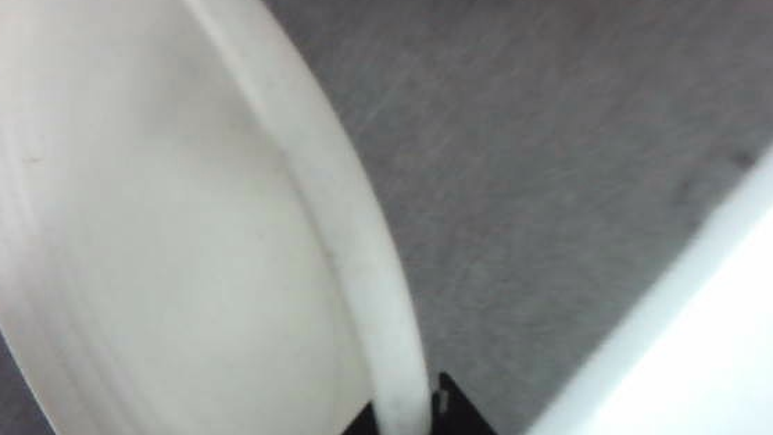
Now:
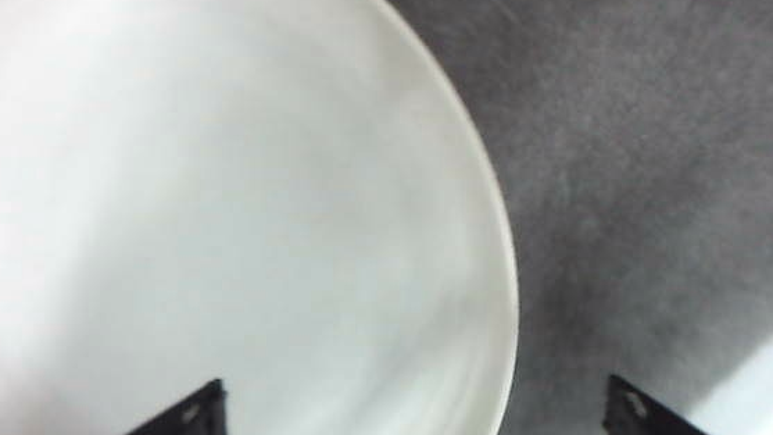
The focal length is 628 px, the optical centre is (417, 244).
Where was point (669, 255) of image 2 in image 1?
[609, 213]
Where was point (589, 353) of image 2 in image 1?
[564, 272]
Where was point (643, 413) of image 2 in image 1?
on the gripper
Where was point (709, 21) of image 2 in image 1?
[629, 92]
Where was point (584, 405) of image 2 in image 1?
[561, 304]
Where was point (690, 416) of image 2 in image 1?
[619, 308]
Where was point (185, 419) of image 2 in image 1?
on the gripper
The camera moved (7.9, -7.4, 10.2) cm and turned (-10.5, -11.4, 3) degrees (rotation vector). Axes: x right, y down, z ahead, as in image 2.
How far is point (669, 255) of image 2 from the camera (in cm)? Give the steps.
Same point in image 1: (609, 213)
Lens distortion: small
With the camera's turn undone = (609, 213) rotated by (10.5, 11.4, -3) degrees = (760, 72)
Shift in y = 72 - 255 = -183 px
Pixels from centre = 72 - 244 = -172 px
Depth = (focal length · move down - pixels from centre · move ahead) / shift = (628 · (-7.4) - (-172) · 10.2) / (-183) = (-4647.2 - (-1754.4)) / (-183) = -2892.8 / (-183) = 15.8 cm
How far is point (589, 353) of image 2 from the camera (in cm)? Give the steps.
Same point in image 1: (564, 272)
Lens distortion: small
With the camera's turn undone = (564, 272) rotated by (10.5, 11.4, -3) degrees = (705, 142)
Shift in y = 142 - 353 = -211 px
Pixels from centre = 142 - 244 = -102 px
Depth = (focal length · move down - pixels from centre · move ahead) / shift = (628 · (-7.4) - (-102) · 10.2) / (-211) = (-4647.2 - (-1040.4)) / (-211) = -3606.8 / (-211) = 17.1 cm
